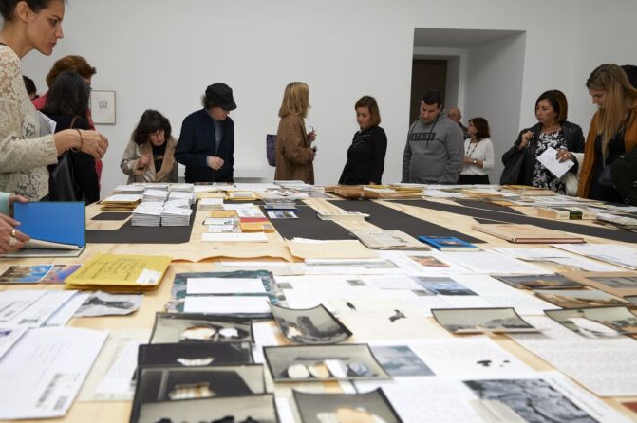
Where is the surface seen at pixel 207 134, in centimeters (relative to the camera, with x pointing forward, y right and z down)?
(374, -77, -53)

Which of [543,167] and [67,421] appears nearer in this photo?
[67,421]

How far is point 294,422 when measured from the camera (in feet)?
2.21

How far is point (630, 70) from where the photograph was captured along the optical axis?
11.8 feet

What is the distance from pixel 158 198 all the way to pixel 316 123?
11.6 ft

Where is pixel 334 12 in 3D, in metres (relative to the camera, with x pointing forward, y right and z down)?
(5.80, 0.17, -2.11)

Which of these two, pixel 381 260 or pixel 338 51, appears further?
pixel 338 51

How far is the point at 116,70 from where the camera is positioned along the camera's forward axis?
5477 mm

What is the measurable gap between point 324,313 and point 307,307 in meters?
0.08

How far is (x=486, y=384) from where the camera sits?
78 centimetres

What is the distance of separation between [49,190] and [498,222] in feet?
5.92

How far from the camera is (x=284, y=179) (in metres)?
4.17

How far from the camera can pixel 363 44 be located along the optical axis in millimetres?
5873

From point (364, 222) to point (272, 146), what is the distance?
7.54 feet

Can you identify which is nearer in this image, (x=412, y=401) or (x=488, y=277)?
(x=412, y=401)

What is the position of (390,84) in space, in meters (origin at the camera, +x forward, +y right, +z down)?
(5.96, 0.79, -1.38)

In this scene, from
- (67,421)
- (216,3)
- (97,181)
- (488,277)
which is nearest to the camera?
(67,421)

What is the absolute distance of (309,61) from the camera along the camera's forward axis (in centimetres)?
579

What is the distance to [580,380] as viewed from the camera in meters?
0.80

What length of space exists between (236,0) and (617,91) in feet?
12.8

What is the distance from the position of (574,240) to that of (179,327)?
143 centimetres

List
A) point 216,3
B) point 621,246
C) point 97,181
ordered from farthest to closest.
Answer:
point 216,3 → point 97,181 → point 621,246

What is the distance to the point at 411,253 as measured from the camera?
1.62m
